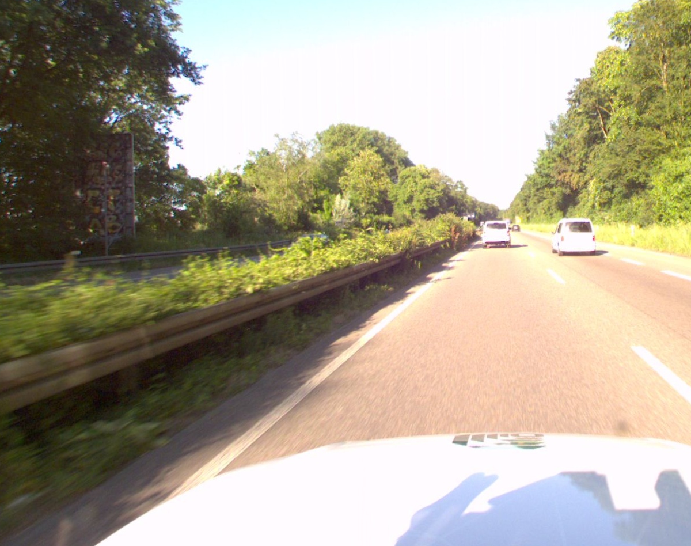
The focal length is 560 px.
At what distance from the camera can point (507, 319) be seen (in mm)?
8637

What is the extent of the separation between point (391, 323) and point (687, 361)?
177 inches

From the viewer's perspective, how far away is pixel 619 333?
706cm

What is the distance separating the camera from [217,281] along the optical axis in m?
6.83

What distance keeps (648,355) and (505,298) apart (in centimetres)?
537

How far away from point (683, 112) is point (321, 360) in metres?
39.8

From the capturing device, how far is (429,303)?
1097cm

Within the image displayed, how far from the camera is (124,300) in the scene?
5.30 metres

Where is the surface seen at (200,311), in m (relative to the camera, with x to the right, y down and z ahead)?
(-1.31, 0.35, 6.03)

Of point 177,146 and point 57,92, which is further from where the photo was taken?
point 177,146

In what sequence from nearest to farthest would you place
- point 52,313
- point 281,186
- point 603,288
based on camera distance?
point 52,313
point 603,288
point 281,186

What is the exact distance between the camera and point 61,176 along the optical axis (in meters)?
31.1

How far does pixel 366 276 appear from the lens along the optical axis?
45.9 ft

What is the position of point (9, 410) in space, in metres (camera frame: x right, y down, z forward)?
(-1.88, 0.77, 4.00)

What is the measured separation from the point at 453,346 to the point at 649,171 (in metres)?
39.2

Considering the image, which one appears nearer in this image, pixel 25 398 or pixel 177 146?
pixel 25 398

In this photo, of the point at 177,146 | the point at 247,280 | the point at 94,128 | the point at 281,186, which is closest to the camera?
the point at 247,280

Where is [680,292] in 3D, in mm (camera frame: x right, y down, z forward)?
(7088, 501, 10657)

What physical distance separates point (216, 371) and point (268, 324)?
1785 mm

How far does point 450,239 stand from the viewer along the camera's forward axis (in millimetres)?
30196

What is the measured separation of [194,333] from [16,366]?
2095 mm

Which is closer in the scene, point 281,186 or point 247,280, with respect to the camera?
point 247,280

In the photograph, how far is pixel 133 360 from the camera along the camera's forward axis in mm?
5245
